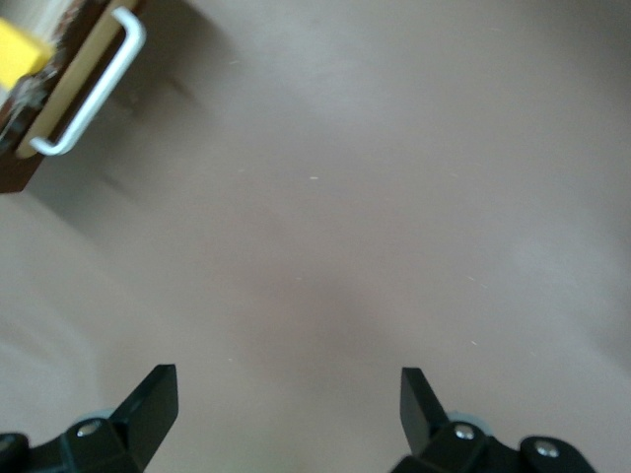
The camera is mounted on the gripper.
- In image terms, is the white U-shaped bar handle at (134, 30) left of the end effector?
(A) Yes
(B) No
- A
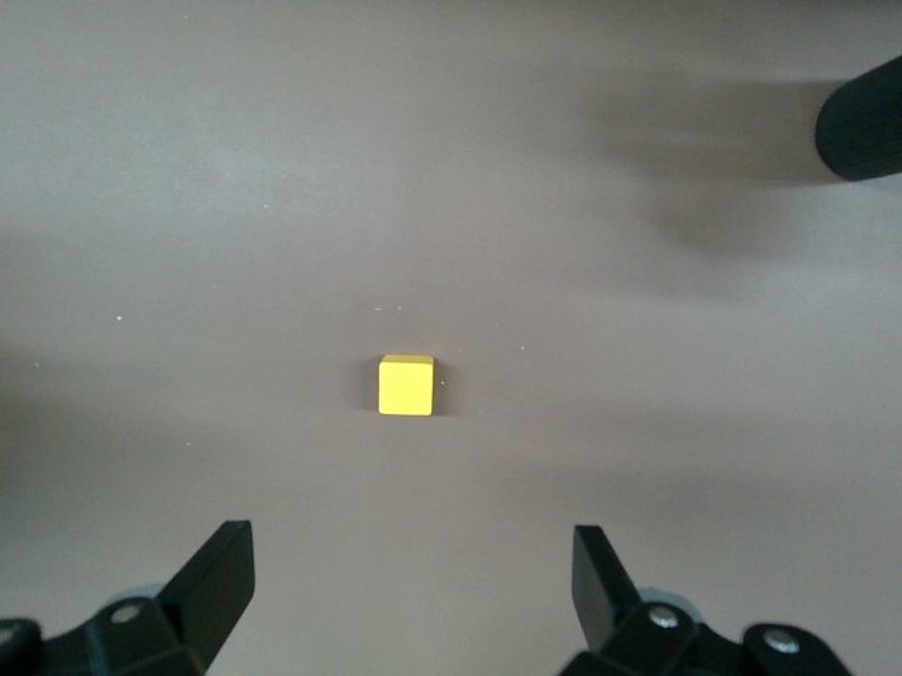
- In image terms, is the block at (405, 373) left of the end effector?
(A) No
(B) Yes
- B
